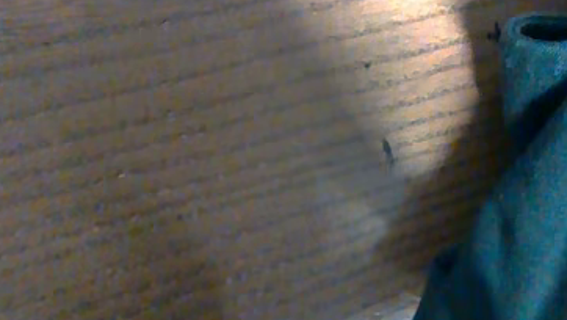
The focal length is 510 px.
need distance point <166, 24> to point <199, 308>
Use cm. The distance separating point <166, 24> and point <199, 308> is roughly 5.2 cm.
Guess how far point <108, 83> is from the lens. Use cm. The photo places point <108, 83> at a depth of 9.4 cm.
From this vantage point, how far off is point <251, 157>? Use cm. Point <251, 157> has a depth from the camera of 9.9 cm.
